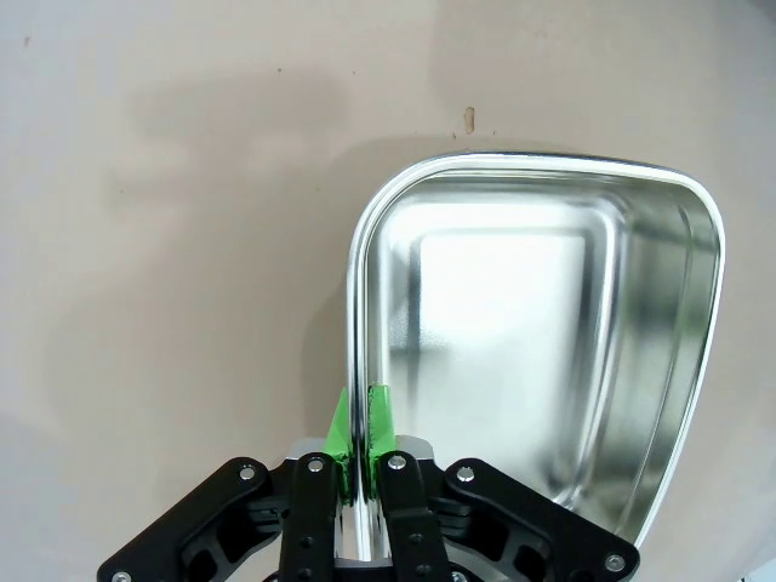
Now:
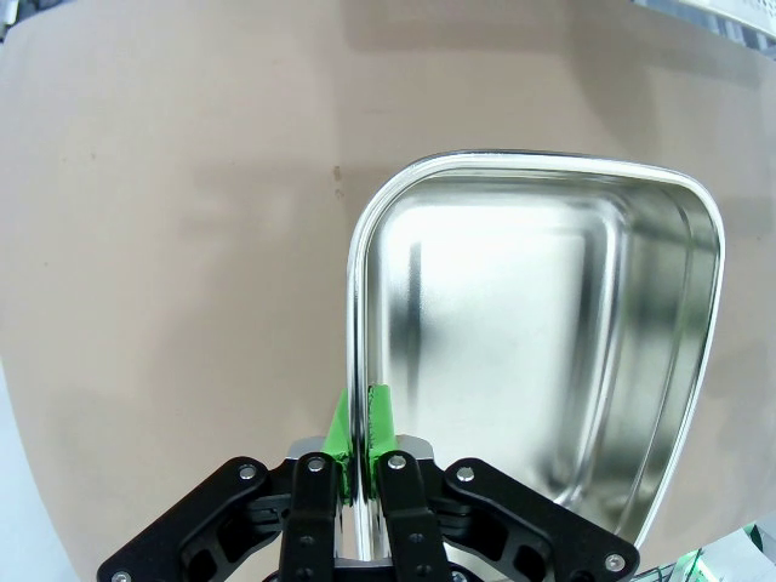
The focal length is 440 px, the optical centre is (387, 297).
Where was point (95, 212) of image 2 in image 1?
[21, 138]
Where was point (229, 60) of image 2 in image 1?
out of view
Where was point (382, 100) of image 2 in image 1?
[556, 15]
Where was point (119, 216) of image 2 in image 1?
[58, 147]
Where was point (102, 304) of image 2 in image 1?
[25, 298]
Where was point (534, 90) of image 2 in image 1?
[731, 69]
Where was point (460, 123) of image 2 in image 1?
[654, 84]
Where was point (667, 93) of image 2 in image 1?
out of view
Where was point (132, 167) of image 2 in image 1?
[91, 61]
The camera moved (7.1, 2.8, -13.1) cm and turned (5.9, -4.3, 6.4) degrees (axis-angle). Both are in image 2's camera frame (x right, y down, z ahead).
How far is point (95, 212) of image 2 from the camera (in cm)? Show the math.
Same point in image 1: (21, 138)
Lens distortion: too large to triangulate
Estimated depth ≈ 27.9 cm
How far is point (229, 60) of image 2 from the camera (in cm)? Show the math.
Same point in image 1: out of view, so can't triangulate
Estimated depth ≈ 26.8 cm
